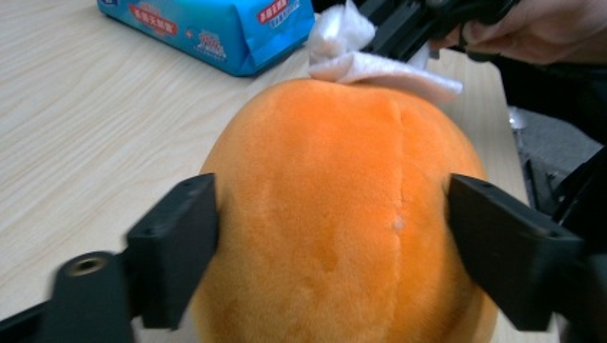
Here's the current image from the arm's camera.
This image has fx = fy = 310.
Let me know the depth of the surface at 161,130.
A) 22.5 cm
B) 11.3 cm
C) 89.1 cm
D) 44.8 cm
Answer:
A
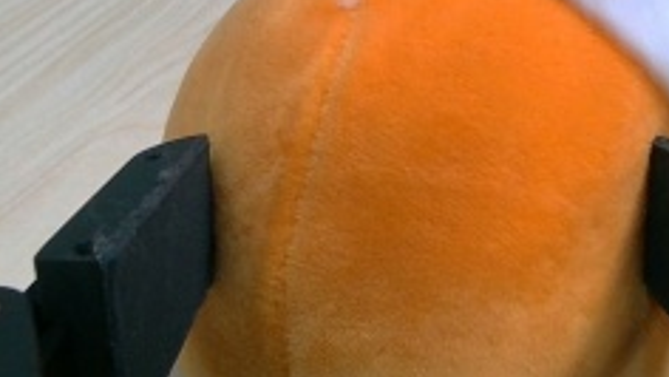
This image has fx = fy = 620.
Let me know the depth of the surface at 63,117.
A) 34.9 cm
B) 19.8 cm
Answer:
B
